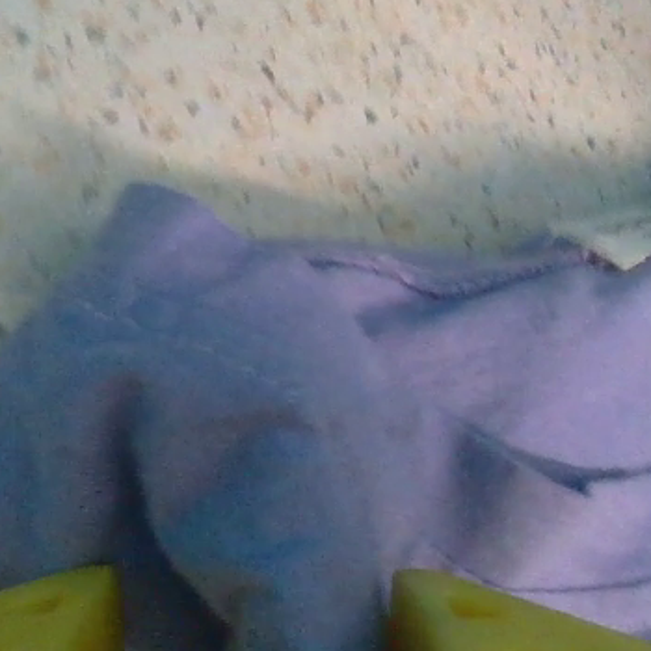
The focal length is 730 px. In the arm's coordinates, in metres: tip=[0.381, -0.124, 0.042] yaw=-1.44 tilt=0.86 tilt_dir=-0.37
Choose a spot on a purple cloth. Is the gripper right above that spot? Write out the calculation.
Purple cloth: at (257, 425)
Going straight down, the gripper lands at: (253, 607)
Error right in the picture ≈ -0.001 m
Error up in the picture ≈ 0.022 m
Picture right, in the arm's axes = (cos(yaw), sin(yaw)) = (cos(-1.44), sin(-1.44)) = (0.130, -0.991)
Picture up, in the arm's axes = (-sin(yaw), cos(yaw)) = (0.991, 0.130)
Move = error right · picture right + error up · picture up = -0.001 · (0.130, -0.991) + 0.022 · (0.991, 0.130) = (0.022, 0.004) m
New position = tip + move = (0.381, -0.124) + (0.022, 0.004) = (0.403, -0.120) m
Length of the move = √(0.022² + 0.004²) = 0.022 m
Lined up (within 0.02 m)? 0.022 ≥ 0.02, so no
